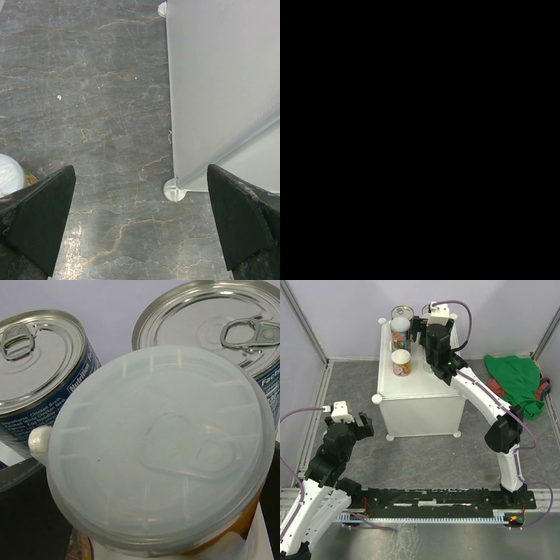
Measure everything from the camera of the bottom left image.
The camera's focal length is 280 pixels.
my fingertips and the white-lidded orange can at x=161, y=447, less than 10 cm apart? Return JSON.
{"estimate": true}
